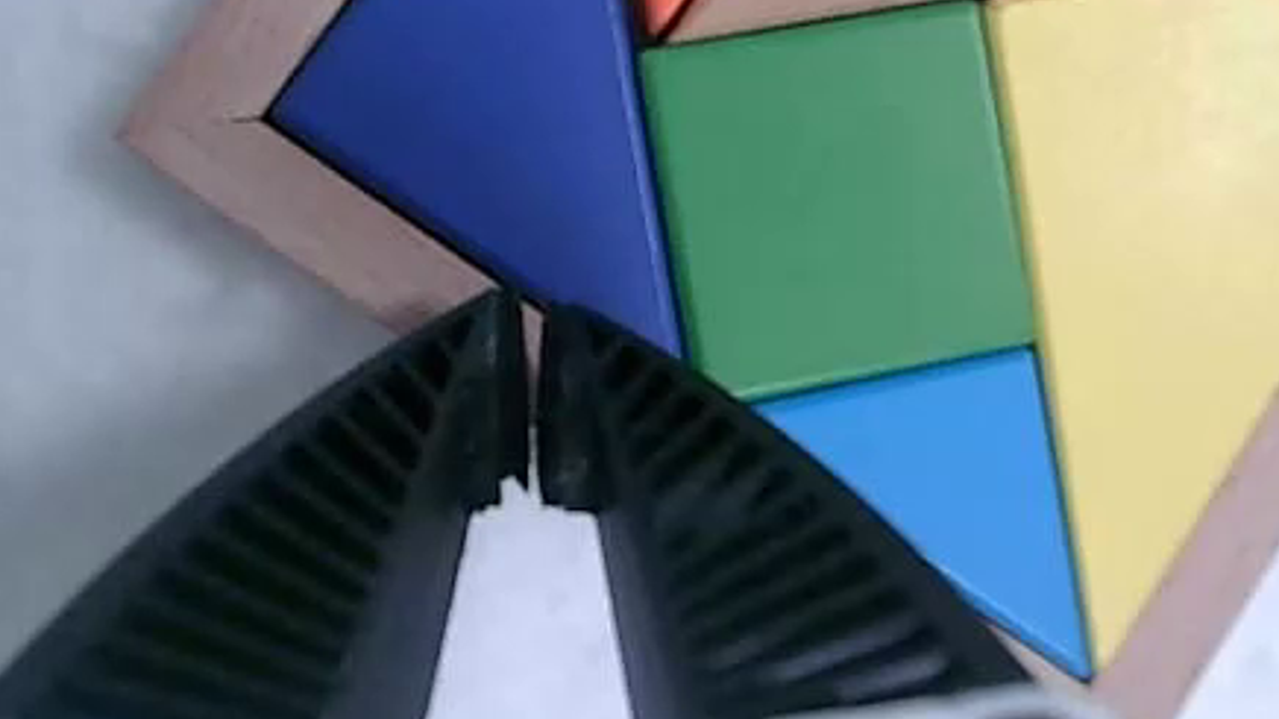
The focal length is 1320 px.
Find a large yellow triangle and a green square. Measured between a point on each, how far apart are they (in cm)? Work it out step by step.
Large yellow triangle: at (1215, 198), depth ≈ 13.2 cm
Green square: at (834, 198), depth ≈ 12.9 cm
Difference in the image plane ≈ 3.8 cm
Depth difference = 13.2 - 12.9 = 0.3 cm
Straight-line distance = sqrt(difference in the image plane^2 + depth difference^2) = sqrt(3.8^2 + 0.3^2) = 3.8 cm
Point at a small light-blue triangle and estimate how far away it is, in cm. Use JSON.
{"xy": [937, 473], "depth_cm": 12.9}
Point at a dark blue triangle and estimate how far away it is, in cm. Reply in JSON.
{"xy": [485, 63], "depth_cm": 12.7}
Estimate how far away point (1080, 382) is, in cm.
13.0
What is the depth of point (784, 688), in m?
0.084
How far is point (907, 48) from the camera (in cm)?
13.0
